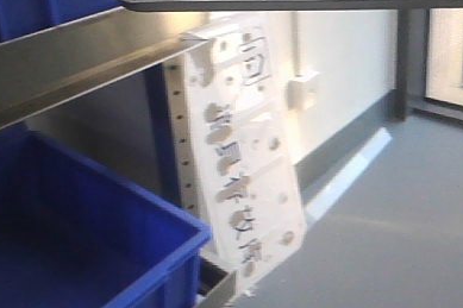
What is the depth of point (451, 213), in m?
1.628
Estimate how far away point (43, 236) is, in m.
1.163
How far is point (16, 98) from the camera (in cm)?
74.6
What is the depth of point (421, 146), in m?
1.933
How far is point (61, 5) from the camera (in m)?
0.753
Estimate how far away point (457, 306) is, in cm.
132.2
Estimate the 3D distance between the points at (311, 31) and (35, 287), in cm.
109.4
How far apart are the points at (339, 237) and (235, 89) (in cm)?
48.8
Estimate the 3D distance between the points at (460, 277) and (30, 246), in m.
0.956
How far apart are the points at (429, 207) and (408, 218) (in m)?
0.092
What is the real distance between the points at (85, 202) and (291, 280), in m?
0.564
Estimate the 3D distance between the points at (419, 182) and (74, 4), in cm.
124.7
